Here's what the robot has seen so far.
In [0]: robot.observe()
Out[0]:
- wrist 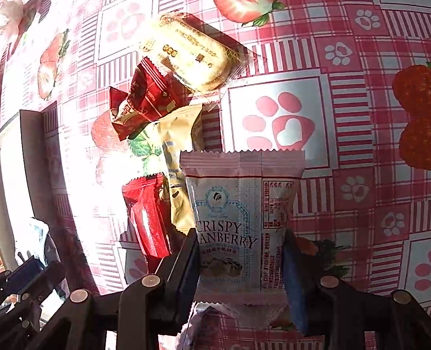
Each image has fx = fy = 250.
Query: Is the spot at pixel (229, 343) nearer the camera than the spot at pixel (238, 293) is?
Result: Nope
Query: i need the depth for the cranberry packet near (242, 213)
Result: About 9.7 cm.
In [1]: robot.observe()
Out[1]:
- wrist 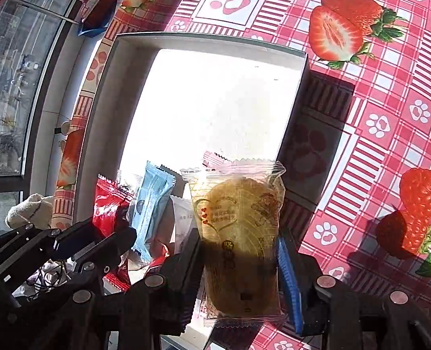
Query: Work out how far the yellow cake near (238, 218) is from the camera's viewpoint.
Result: About 10.6 cm.
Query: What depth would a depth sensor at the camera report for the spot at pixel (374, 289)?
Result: Estimated at 15.9 cm.
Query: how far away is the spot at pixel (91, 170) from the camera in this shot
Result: 27.3 cm or so.
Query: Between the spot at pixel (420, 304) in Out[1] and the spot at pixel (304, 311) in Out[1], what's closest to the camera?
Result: That would be the spot at pixel (304, 311) in Out[1].
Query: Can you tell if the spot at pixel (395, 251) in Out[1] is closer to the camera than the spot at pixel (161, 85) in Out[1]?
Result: Yep
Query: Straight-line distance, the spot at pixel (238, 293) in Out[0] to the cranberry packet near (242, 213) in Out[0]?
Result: That's roughly 4.4 cm.
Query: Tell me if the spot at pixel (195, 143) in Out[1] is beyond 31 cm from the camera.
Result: Nope
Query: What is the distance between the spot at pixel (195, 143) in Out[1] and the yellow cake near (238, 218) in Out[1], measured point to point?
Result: That's roughly 13.3 cm.
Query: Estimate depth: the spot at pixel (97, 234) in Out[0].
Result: 25.1 cm or so.
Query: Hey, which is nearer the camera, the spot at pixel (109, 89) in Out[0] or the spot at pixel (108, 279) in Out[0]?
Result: The closer one is the spot at pixel (109, 89) in Out[0].
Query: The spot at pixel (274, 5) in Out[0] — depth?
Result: Its depth is about 16.3 cm.
